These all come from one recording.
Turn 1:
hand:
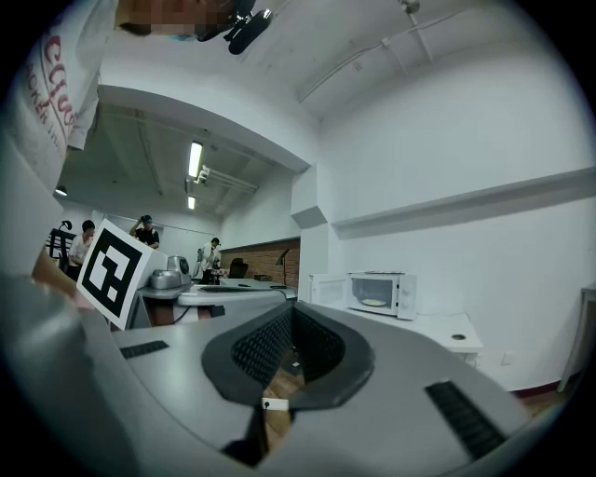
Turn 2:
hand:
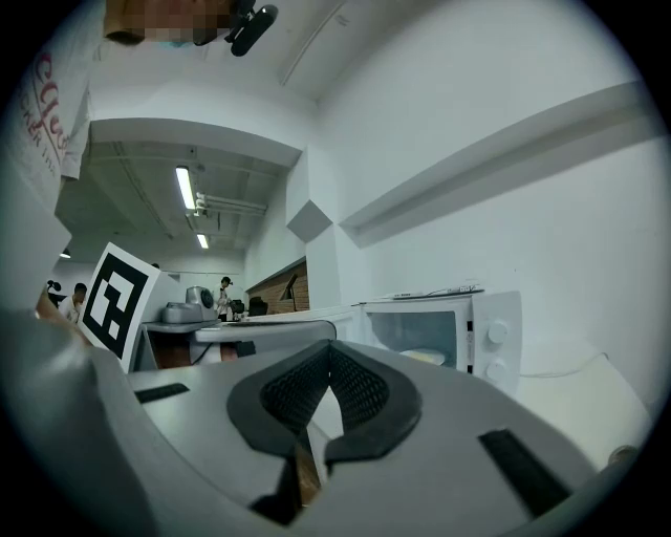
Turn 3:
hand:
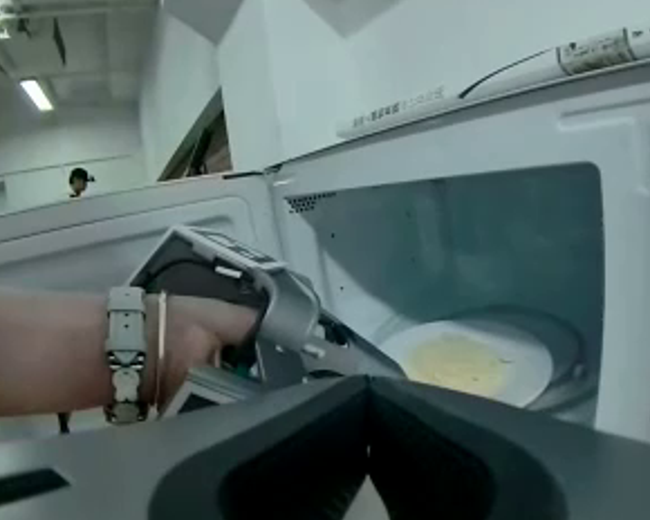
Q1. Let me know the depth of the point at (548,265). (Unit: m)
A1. The camera is 0.37 meters from the point at (548,265).

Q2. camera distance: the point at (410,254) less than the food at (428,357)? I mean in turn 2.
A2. no

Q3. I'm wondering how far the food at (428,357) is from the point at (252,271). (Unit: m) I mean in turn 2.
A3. About 4.37 meters, straight-line.

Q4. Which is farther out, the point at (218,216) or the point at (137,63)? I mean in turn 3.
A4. I think the point at (137,63).

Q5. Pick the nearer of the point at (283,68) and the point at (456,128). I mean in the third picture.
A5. The point at (456,128) is the nearer one.

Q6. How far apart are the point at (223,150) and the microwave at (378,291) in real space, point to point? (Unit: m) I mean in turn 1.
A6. Roughly 3.56 meters.

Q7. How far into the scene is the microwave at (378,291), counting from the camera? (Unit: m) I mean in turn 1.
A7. Looks like 0.91 meters.

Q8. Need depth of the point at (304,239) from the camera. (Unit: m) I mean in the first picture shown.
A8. Around 1.63 meters.

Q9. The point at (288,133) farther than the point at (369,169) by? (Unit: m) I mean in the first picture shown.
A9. Something like 0.22 meters.

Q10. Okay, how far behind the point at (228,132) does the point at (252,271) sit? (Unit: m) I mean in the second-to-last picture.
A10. 3.16 meters, approximately.

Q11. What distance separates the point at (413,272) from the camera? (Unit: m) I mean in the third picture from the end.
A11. Roughly 0.88 meters.

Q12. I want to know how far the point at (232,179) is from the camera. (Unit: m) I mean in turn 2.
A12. About 2.54 meters from the camera.

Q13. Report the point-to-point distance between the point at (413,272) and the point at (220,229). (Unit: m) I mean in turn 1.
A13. I get 6.62 meters.

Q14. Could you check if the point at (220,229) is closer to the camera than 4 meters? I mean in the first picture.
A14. no

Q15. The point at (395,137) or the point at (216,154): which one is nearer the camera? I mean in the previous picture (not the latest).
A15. The point at (395,137) is closer.

